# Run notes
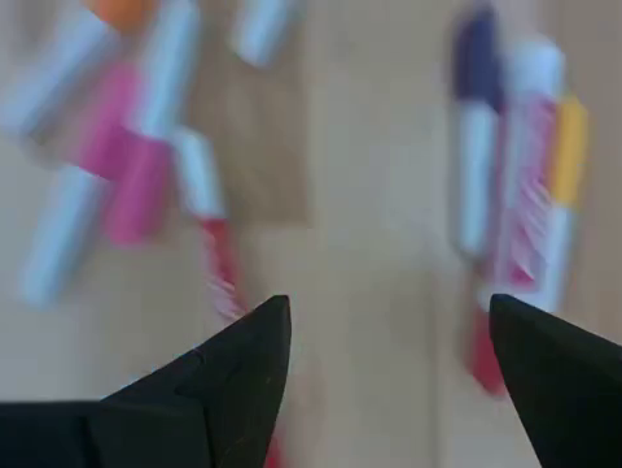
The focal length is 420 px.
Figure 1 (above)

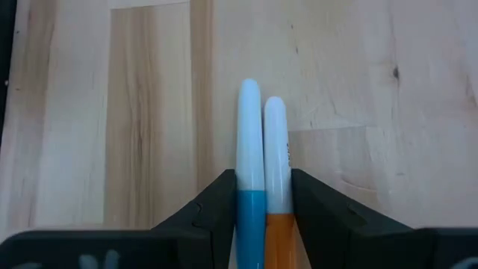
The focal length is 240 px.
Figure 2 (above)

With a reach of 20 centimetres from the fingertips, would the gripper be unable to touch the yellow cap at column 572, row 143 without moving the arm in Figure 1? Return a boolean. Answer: false
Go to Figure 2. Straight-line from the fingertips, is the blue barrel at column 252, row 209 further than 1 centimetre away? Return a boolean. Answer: true
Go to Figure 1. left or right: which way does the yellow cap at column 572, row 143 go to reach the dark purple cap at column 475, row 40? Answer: left
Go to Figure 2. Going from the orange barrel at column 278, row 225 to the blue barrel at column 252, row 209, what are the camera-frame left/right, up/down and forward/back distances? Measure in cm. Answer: left by 1.0 centimetres, up by 0.6 centimetres and back by 0.0 centimetres
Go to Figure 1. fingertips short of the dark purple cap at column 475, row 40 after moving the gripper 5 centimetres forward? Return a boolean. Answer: true
